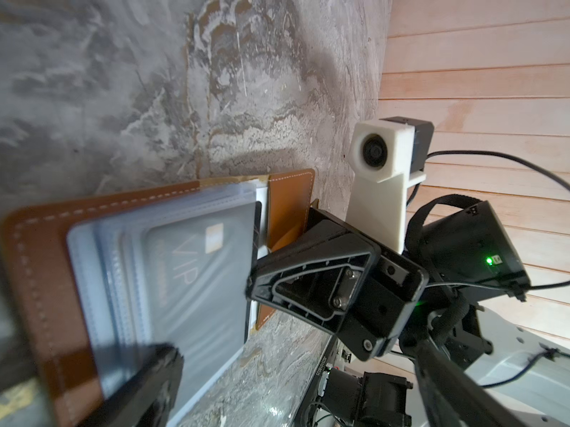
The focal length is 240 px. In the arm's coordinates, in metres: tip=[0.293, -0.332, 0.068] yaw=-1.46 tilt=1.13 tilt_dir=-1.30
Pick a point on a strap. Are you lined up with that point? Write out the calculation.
Strap: pixel (415, 233)
Where the gripper would land if it went straight down: (206, 323)
Error right in the picture ~ 0.167 m
Error up in the picture ~ -0.002 m
Picture right, in the arm's axes = (cos(yaw), sin(yaw)) = (cos(-1.46), sin(-1.46)) = (0.111, -0.994)
Picture up, in the arm's axes = (-sin(yaw), cos(yaw)) = (0.994, 0.111)
Move = error right * picture right + error up * picture up = 0.167 * (0.111, -0.994) + (-0.002) * (0.994, 0.111) = (0.017, -0.166) m
Goal = tip + move = (0.293, -0.332) + (0.017, -0.166) = (0.310, -0.498) m
Length of the move = sqrt(0.017**2 + (-0.166)**2) = 0.167 m
Lined up (within 0.02 m)? 0.167 >= 0.02, so no
